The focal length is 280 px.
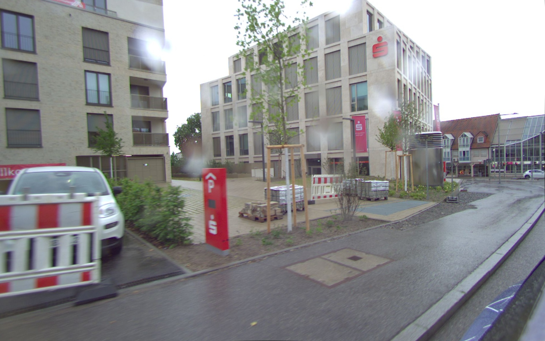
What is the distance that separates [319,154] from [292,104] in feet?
84.2

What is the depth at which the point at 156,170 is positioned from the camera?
22.7 m

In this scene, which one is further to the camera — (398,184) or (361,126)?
(361,126)

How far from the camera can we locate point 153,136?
2460cm

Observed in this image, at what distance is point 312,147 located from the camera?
3299cm

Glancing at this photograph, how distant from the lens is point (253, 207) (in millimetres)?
8114

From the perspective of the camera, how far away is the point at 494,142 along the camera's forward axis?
197 ft

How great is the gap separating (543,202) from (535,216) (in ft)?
16.8

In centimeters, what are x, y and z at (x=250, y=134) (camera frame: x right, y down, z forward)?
(-254, -426, 3845)

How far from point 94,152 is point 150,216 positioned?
1372 centimetres

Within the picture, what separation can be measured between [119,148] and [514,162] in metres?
70.8

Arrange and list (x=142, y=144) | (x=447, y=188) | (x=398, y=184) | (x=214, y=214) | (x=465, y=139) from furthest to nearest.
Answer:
(x=465, y=139), (x=142, y=144), (x=398, y=184), (x=447, y=188), (x=214, y=214)

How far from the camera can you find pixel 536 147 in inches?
2153

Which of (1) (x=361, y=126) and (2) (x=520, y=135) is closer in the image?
(1) (x=361, y=126)

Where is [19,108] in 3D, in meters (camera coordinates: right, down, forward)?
(-15.46, -3.54, 17.50)

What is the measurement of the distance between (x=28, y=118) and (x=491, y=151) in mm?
75434

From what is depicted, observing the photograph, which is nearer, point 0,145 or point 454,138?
point 0,145

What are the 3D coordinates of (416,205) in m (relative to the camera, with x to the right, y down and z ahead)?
(5.45, 1.37, 10.39)

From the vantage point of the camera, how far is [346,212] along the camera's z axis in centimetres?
758

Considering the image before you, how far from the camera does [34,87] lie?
18104 mm

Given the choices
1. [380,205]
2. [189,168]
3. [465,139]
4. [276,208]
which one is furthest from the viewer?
[465,139]

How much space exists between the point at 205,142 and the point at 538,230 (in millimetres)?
41132

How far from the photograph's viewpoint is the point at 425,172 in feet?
51.5
